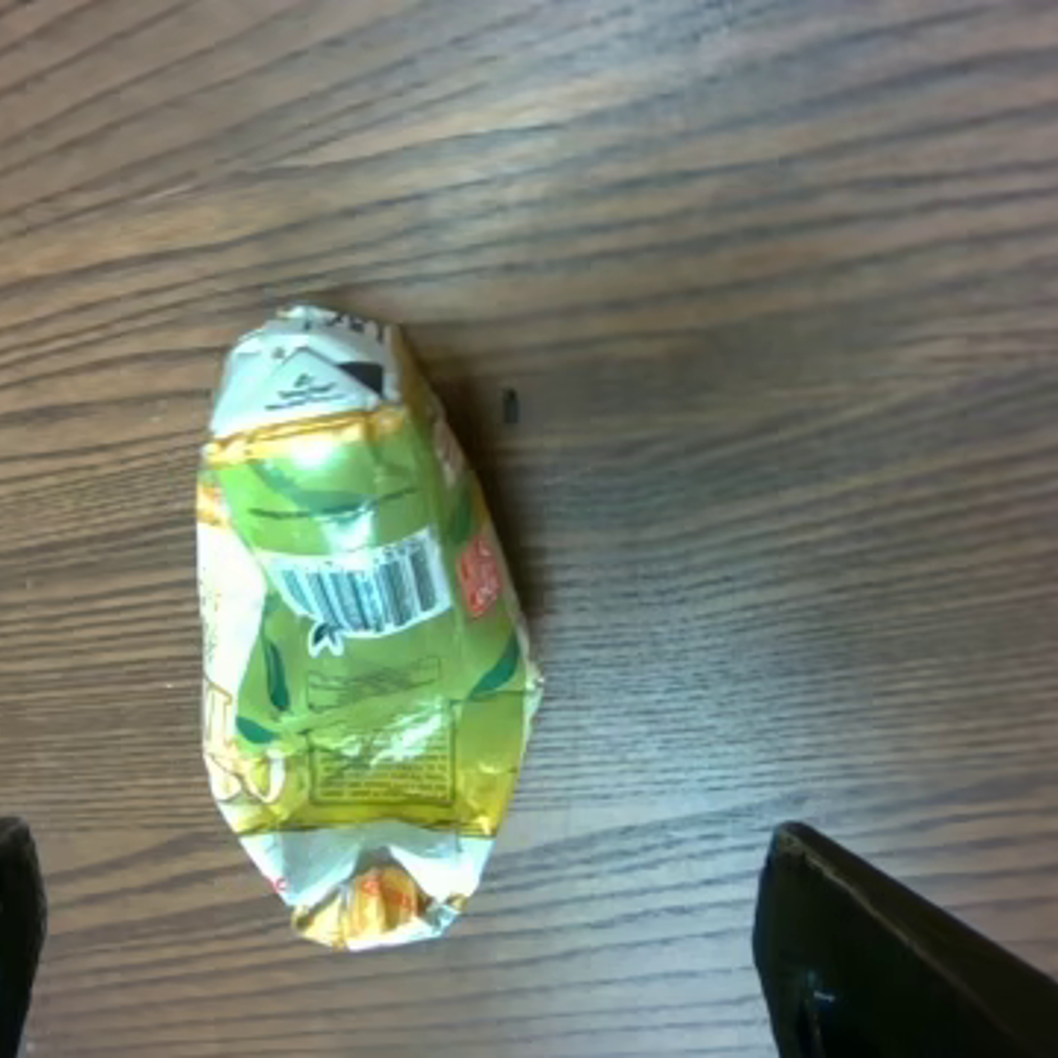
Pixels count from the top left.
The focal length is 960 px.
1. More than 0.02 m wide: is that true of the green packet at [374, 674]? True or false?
True.
